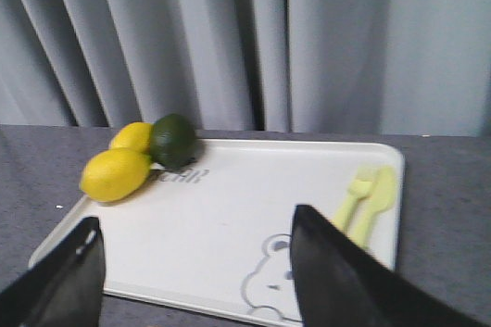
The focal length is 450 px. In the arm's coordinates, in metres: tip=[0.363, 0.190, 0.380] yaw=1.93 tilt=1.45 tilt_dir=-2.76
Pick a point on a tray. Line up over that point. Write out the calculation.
Tray: at (213, 232)
Spot straight below the gripper: below the image
Error right in the image ≈ -0.051 m
Error up in the image ≈ 0.300 m
Image right, in the arm's axes = (cos(yaw), sin(yaw)) = (cos(1.93), sin(1.93)) = (-0.352, 0.936)
Image up, in the arm's axes = (-sin(yaw), cos(yaw)) = (-0.936, -0.352)
Move = error right × image right + error up × image up = -0.051 × (-0.352, 0.936) + 0.300 × (-0.936, -0.352) = (-0.263, -0.153) m
Target = tip + move = (0.363, 0.190) + (-0.263, -0.153) = (0.100, 0.037) m
Length of the move = √((-0.263)² + (-0.153)²) = 0.304 m
Lined up to begin with (within 0.02 m)? 0.304 ≥ 0.02, so no
